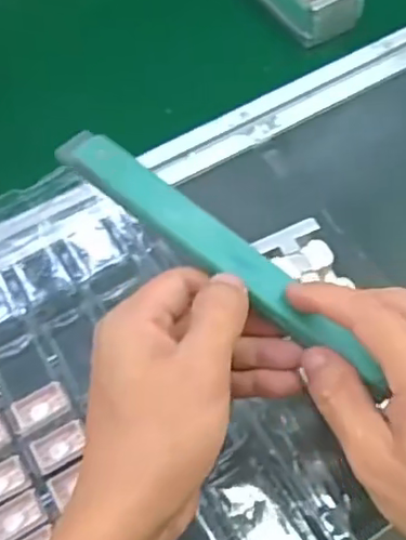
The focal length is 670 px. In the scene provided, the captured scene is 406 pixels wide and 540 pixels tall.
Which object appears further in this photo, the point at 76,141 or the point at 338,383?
the point at 76,141

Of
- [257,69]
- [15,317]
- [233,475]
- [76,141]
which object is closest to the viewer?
[76,141]

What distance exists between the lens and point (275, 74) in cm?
79.6

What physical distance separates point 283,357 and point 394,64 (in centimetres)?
39.5

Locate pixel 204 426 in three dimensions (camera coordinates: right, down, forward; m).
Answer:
(0.001, 0.065, 0.275)

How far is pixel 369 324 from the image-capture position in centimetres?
28.4

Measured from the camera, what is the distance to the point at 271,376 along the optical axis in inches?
12.77

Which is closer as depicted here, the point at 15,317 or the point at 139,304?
the point at 139,304

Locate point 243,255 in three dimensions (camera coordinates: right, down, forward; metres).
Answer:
(0.020, -0.007, 0.330)

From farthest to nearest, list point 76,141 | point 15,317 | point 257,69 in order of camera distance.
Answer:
point 257,69 → point 15,317 → point 76,141

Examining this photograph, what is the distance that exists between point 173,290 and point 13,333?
21.2 cm

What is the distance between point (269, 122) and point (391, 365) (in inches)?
13.41

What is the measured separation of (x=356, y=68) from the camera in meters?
0.61

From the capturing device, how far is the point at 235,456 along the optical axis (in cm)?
43.0

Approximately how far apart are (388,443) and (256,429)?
0.15 meters

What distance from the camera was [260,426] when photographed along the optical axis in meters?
0.42

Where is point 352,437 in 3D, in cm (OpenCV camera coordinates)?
(6.5, 7.3, 28.9)

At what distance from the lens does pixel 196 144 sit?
1.825 ft

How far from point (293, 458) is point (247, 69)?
525 mm

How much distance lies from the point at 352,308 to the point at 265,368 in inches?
2.31

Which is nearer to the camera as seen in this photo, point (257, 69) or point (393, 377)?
point (393, 377)

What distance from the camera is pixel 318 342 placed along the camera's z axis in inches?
12.43

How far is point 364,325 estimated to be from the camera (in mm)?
285
